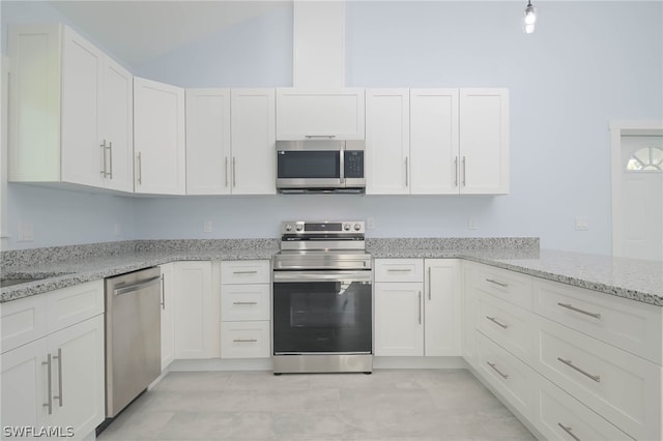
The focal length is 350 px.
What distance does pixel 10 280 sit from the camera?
1.87 meters

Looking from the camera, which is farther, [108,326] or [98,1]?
[98,1]

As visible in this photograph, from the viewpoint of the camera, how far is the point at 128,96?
275 cm

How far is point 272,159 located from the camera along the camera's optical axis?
3109 millimetres

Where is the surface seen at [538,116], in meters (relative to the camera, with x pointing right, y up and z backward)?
(2.00, 1.01, -3.39)

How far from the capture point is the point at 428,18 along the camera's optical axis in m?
3.42

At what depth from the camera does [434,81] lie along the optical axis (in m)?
3.41

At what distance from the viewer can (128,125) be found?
275cm

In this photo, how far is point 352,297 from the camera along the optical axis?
2.81m

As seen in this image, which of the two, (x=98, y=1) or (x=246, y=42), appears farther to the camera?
(x=246, y=42)

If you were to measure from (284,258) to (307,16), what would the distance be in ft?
7.50

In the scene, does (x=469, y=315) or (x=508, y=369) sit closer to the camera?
(x=508, y=369)

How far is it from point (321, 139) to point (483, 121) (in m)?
1.43

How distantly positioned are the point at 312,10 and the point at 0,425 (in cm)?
355

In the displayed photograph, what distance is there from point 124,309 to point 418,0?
364cm

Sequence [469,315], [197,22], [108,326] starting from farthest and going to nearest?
[197,22] → [469,315] → [108,326]

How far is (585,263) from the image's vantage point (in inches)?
77.4

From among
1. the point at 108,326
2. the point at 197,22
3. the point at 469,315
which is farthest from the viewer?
the point at 197,22

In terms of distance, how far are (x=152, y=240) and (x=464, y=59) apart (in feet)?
11.5

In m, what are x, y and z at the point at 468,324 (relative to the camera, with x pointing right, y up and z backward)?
(1.07, -0.81, -2.73)

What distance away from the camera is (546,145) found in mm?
3396

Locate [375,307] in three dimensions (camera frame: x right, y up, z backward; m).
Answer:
(0.36, -0.72, -2.86)

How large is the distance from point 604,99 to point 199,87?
3.94m
